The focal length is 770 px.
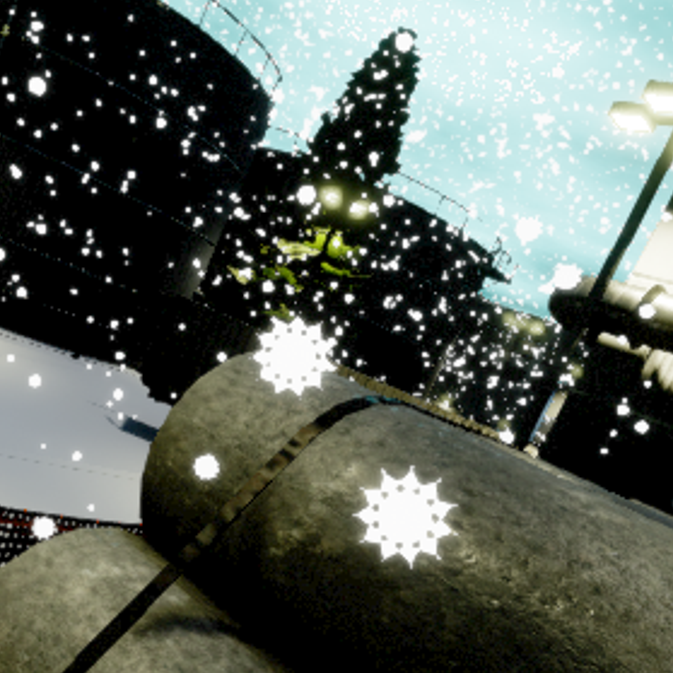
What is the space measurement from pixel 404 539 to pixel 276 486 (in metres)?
3.74

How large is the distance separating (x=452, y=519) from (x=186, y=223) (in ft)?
90.6

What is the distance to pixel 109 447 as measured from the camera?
55.4 feet

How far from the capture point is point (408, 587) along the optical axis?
4.27 m

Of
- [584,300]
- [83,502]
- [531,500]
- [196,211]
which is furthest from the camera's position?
[196,211]

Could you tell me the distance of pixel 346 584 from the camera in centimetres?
445

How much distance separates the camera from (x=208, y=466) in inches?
157

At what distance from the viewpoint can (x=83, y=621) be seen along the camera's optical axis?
4.58 m

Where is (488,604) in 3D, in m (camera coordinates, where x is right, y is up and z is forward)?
(0.76, -1.39, 4.04)

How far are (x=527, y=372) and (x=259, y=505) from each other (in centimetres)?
8128

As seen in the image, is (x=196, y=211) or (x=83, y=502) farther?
(x=196, y=211)

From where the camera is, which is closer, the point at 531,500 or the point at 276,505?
the point at 531,500

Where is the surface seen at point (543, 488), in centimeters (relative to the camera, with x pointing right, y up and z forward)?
(116, -90, 468)

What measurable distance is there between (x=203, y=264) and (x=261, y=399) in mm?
29062

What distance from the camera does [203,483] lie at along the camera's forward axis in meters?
5.30

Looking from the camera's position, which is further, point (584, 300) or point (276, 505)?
point (584, 300)

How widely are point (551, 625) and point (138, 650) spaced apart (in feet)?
7.61

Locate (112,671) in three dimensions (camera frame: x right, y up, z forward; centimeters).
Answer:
(-133, -200, 425)

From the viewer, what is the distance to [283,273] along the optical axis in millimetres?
34680

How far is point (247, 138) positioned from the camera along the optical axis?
32.7 meters

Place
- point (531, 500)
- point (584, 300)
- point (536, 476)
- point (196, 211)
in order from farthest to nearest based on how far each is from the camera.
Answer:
point (196, 211) → point (584, 300) → point (536, 476) → point (531, 500)

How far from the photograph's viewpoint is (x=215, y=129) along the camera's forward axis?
1188 inches

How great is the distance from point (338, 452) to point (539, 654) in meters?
1.72
